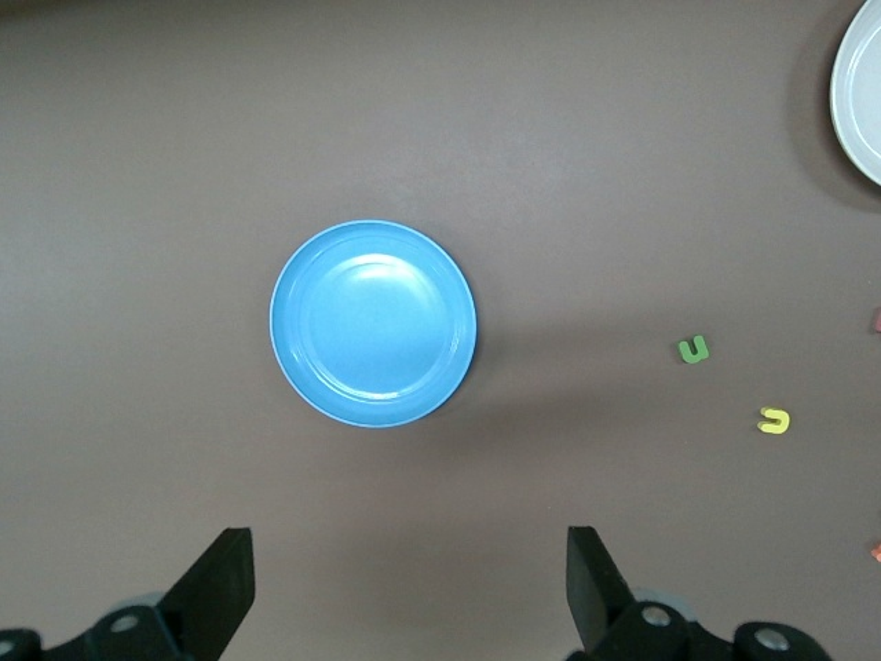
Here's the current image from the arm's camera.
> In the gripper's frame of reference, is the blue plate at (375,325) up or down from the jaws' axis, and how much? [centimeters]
4.1 centimeters up.
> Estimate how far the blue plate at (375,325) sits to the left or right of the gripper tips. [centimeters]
5.9 centimeters to the left.
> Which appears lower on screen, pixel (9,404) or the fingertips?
The fingertips.
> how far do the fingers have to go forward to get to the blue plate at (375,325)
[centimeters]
36.5 centimeters.
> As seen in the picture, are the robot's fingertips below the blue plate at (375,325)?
Yes.
